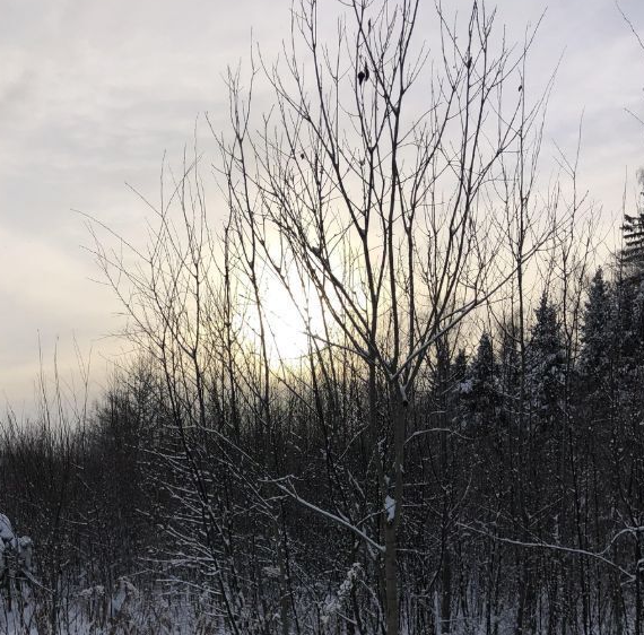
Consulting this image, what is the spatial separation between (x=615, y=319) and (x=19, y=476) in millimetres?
12199

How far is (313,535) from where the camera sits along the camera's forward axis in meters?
9.52

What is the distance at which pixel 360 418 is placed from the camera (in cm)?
622

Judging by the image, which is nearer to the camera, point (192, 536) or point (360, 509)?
point (360, 509)

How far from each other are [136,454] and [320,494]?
889 centimetres

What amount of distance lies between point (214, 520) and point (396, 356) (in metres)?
2.15

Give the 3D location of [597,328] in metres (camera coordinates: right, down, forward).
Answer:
(5.37, 0.22, 13.57)

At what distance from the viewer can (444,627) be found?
8.79m

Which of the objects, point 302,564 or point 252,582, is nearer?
point 252,582

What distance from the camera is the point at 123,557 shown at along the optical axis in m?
16.8

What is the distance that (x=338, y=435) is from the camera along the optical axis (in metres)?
6.00

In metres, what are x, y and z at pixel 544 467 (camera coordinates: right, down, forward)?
(2.86, 1.94, 8.86)

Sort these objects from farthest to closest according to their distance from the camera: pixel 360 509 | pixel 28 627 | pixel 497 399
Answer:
1. pixel 497 399
2. pixel 28 627
3. pixel 360 509

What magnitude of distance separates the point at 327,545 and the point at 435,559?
60.6 inches

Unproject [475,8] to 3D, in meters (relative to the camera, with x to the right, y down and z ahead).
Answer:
(0.86, -1.73, 3.96)

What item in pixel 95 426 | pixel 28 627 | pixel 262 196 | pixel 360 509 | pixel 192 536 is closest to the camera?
pixel 262 196

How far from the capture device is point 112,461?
1851 cm

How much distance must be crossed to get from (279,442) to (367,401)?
3.33 feet

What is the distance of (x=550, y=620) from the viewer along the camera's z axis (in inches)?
285

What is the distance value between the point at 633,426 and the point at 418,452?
2.29m

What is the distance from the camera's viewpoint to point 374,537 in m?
5.25

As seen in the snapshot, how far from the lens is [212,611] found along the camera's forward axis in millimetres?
6002
